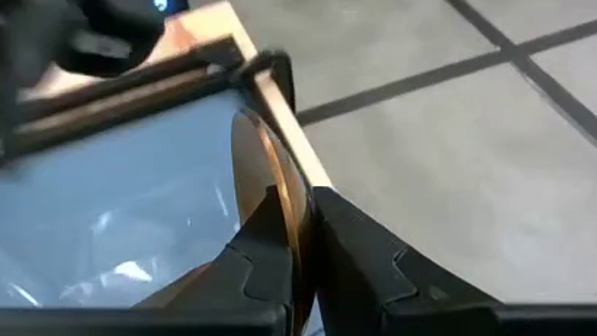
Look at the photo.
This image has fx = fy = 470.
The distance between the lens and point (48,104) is 55.8 cm.
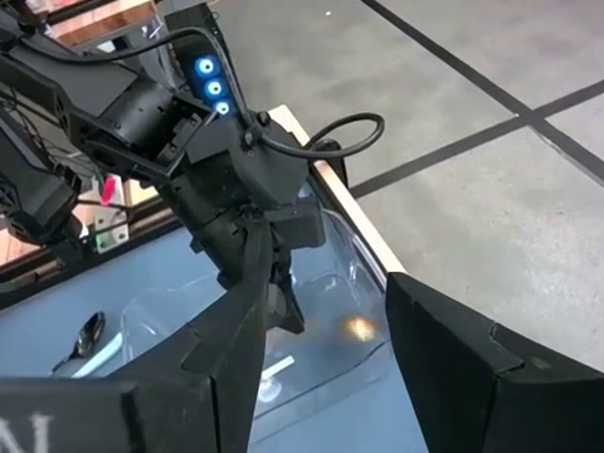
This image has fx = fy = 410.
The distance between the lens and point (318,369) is 44.9 cm.
